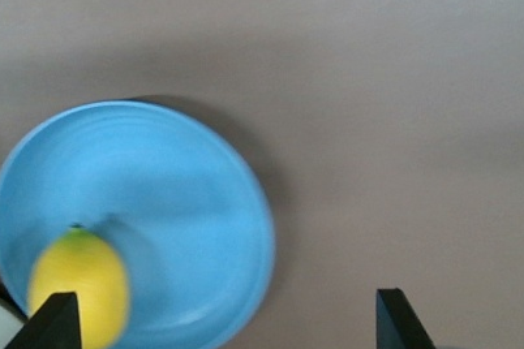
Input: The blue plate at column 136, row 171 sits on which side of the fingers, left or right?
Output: left
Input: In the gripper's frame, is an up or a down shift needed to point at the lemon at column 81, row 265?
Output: down
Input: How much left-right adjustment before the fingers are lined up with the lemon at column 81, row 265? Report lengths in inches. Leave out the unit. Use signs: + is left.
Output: 4.1
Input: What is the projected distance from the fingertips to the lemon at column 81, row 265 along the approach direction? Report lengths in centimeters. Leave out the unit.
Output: 15.3
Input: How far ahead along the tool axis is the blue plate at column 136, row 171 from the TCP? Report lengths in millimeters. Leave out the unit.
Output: 195
